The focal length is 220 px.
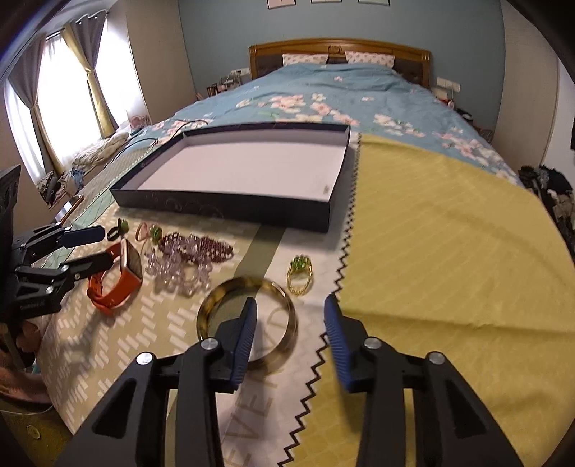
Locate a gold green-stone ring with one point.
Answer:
[300, 275]

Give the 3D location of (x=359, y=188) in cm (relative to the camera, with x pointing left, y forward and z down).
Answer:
(-7.2, 21.1, -6.1)

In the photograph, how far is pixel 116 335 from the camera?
0.414 feet

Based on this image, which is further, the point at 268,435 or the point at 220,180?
the point at 220,180

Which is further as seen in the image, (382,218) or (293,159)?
(293,159)

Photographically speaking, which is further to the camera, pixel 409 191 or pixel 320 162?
pixel 320 162

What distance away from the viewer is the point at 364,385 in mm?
63

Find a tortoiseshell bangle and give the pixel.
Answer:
[252,284]

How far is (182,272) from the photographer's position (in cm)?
16.3

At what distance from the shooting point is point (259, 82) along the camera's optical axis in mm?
1343

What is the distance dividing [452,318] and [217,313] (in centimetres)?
15.8

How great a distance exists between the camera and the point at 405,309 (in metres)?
0.12

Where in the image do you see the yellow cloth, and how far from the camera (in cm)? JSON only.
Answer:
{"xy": [449, 252], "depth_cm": 14.7}

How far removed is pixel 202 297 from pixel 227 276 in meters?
0.02

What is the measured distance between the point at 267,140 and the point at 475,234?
302 millimetres

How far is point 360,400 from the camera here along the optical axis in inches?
3.64

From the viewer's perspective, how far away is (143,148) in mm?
419

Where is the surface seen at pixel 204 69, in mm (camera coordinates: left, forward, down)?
(1065, 1940, -2267)

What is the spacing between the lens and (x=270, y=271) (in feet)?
0.51

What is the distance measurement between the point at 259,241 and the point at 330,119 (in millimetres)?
557
